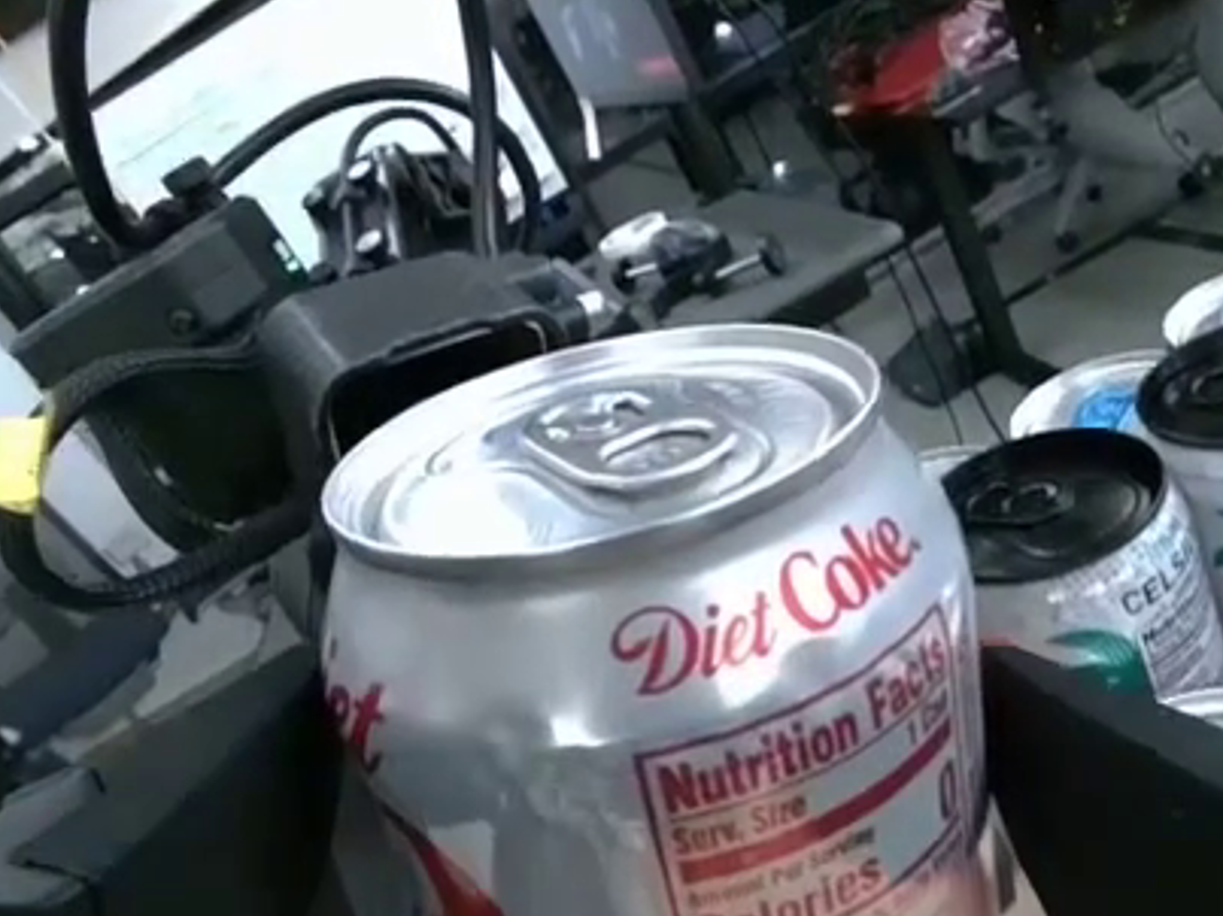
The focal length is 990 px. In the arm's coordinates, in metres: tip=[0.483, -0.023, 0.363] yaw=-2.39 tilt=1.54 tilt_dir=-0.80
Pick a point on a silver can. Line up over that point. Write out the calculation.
Silver can: pixel (650, 605)
Spot straight below the gripper: (686, 680)
Offset right in the picture ~ 0.007 m (measured parallel to the ground, though from here the point appears left of the landing spot)
Offset up in the picture ~ -0.029 m (measured parallel to the ground, though from here the point appears above the landing spot)
Picture right, in the arm's axes = (cos(yaw), sin(yaw)) = (cos(-2.39), sin(-2.39)) = (-0.731, -0.683)
Picture up, in the arm's axes = (-sin(yaw), cos(yaw)) = (0.683, -0.731)
Move = offset right * picture right + offset up * picture up = 0.007 * (-0.731, -0.683) + (-0.029) * (0.683, -0.731) = (-0.025, 0.016) m
Target = tip + move = (0.483, -0.023) + (-0.025, 0.016) = (0.458, -0.007) m
Length of the move = sqrt((-0.025)**2 + 0.016**2) = 0.030 m
Lined up to begin with (within 0.02 m)? 0.030 >= 0.02, so no
